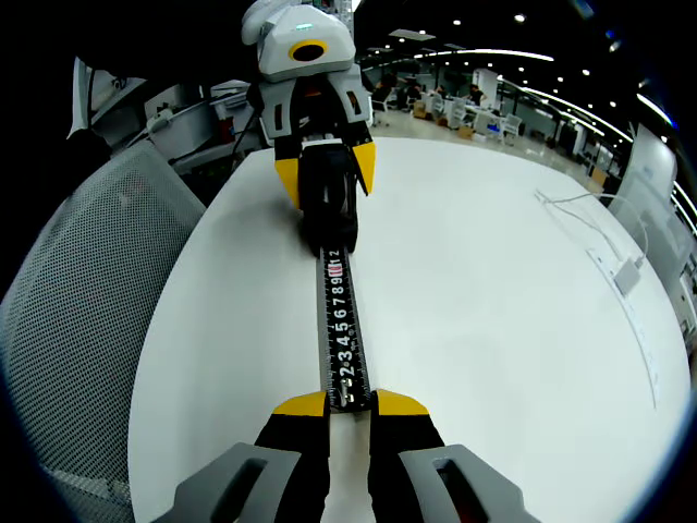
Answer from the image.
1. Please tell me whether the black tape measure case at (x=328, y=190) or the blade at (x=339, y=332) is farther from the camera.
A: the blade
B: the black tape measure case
B
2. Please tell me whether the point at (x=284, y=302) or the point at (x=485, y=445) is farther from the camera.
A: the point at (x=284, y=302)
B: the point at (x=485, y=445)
A
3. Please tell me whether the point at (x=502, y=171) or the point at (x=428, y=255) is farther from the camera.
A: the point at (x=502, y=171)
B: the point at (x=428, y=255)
A
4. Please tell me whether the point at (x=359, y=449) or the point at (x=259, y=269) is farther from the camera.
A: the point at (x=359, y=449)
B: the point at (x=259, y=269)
B
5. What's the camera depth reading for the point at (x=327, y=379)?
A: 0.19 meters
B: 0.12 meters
B
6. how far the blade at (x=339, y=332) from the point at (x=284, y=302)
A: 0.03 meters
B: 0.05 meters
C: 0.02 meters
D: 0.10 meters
B
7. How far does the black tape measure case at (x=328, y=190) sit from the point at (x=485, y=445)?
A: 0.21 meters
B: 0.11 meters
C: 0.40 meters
A
